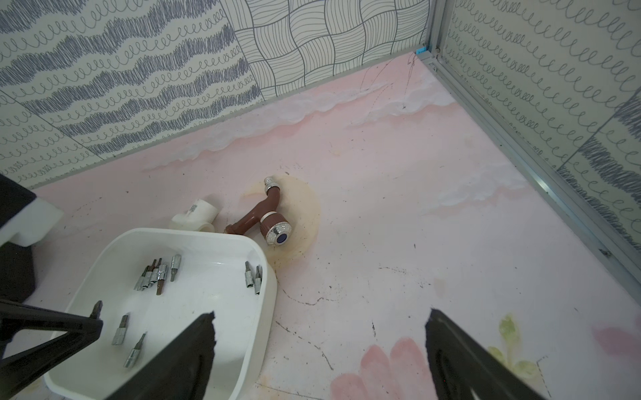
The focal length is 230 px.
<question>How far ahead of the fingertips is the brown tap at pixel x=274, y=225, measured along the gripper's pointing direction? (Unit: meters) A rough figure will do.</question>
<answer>Roughly 0.18 meters</answer>
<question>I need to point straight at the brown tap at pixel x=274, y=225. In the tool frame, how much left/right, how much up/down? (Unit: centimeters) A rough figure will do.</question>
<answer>Left 6 centimeters; down 8 centimeters</answer>
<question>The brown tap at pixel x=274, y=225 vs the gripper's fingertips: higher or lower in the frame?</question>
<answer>Higher</answer>
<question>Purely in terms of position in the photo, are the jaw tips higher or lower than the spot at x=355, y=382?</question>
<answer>Higher</answer>
